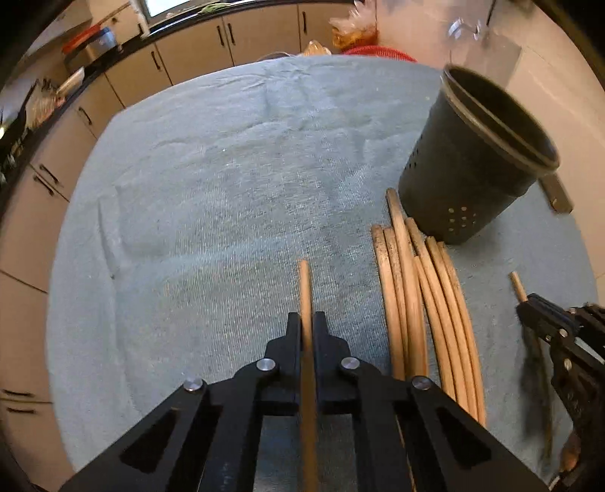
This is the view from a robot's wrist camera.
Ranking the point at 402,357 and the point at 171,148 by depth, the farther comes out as the point at 171,148.
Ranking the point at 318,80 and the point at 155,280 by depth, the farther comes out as the point at 318,80.
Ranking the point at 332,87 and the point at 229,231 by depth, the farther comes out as the point at 332,87.
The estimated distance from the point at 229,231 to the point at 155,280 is 65 millimeters.
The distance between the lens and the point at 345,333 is 126 millimeters.
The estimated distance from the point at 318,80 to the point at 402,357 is 303 millimeters.
